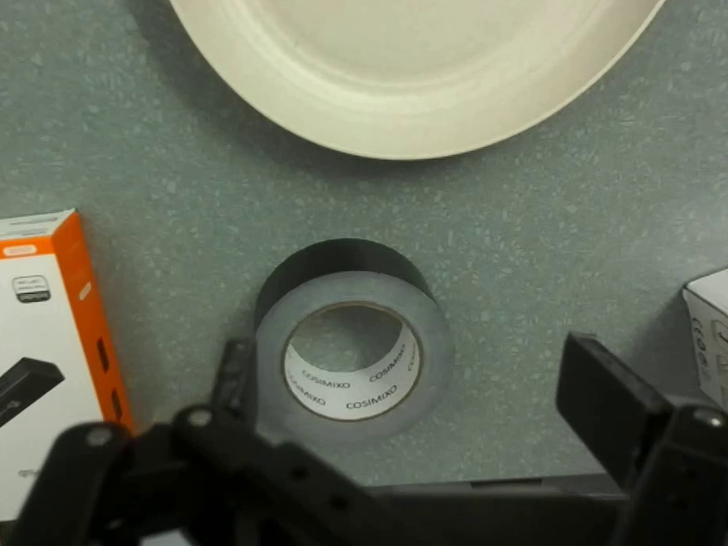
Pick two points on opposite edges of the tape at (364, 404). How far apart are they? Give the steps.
Physical size: about 12.5 cm
Opposite edges: (350, 239), (359, 441)
Size in the image = sqrt((359 - 350)^2 + (441 - 239)^2) = 202 px
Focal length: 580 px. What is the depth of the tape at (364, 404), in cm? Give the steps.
Depth = focal length * physical size / size in the image = 580 * 12.5 / 202 = 35.9 cm
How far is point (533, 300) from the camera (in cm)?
36.7
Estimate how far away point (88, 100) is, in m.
0.323
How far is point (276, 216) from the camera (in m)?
0.346
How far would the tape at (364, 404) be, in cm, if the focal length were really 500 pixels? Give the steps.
Depth = focal length * physical size / size in the image = 500 * 12.5 / 202 = 30.9 cm
